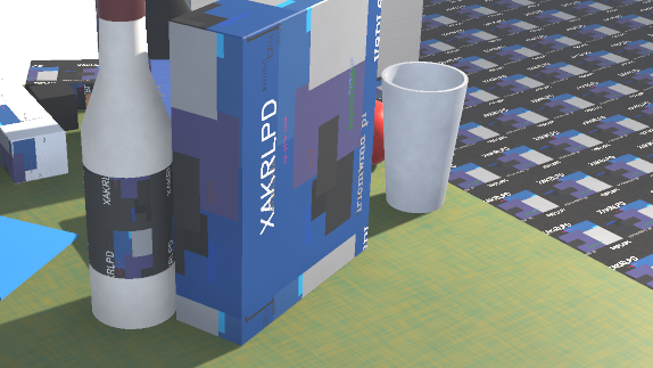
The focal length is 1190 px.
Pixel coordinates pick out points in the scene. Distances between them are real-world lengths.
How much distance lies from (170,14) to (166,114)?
0.725 ft

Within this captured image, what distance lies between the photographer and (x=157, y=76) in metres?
0.982

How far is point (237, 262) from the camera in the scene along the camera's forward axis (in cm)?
76.8

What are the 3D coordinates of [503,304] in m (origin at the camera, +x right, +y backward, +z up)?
(0.127, -0.856, -0.086)

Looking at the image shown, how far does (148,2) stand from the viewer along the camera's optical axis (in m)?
0.970

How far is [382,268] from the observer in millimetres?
897

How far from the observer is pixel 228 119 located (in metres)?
0.728

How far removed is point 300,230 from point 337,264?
74mm

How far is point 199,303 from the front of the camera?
2.629 feet

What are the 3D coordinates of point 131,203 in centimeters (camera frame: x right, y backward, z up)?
(-12.7, -76.6, -1.2)

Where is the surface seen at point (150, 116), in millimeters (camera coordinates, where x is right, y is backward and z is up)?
(-112, -754, 43)

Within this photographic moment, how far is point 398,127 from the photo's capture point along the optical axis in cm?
94.7

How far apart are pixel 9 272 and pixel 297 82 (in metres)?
0.269

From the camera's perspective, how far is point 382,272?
0.891m

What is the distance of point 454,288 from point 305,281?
112mm

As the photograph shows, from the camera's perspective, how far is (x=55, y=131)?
100.4 centimetres
